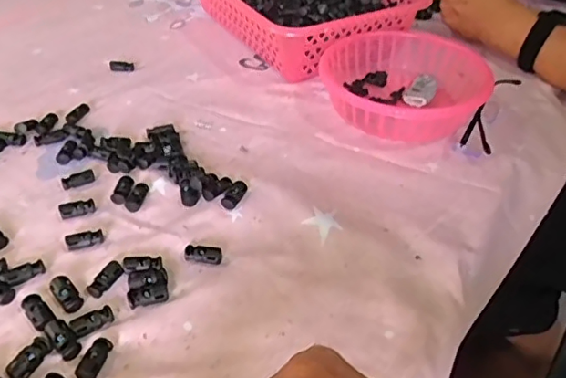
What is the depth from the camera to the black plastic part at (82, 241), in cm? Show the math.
Edge pixels: (65, 243), (104, 235)
Actual size across the line of sight ≈ 3.1 cm
Apparent size = √((104 - 65)² + (243 - 235)²) = 40 px
Focal length ≈ 550 px
Depth = focal length · actual size / apparent size = 550 · 3.1 / 40 = 42.6 cm
